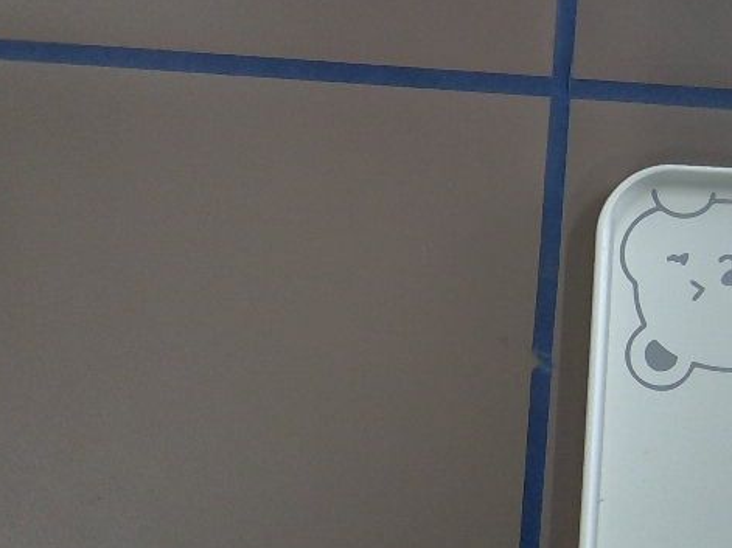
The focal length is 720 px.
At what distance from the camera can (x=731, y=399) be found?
13.81 inches

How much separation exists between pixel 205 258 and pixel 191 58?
0.098 metres

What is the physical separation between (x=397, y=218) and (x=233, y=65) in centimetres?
10.9

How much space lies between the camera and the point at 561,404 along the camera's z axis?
0.356 m

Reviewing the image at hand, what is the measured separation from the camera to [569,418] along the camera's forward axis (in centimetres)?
35.6

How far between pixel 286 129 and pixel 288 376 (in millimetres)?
122

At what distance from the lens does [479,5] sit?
0.347 metres

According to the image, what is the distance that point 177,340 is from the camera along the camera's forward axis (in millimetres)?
363

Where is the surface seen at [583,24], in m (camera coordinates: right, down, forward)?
(0.107, -0.123, 0.346)

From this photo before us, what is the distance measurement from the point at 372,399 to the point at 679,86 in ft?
0.713

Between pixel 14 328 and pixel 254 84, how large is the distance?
0.168 metres

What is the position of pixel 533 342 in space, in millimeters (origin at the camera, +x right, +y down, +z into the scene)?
(83, 34, 355)

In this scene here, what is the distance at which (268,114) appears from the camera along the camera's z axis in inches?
13.98

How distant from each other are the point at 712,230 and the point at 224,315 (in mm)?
244

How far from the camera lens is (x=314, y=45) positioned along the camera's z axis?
0.352 meters

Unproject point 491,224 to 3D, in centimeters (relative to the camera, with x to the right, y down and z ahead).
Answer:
(6.2, -2.5, 35.3)

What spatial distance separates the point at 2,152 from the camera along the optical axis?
36.2cm

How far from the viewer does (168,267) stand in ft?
1.186
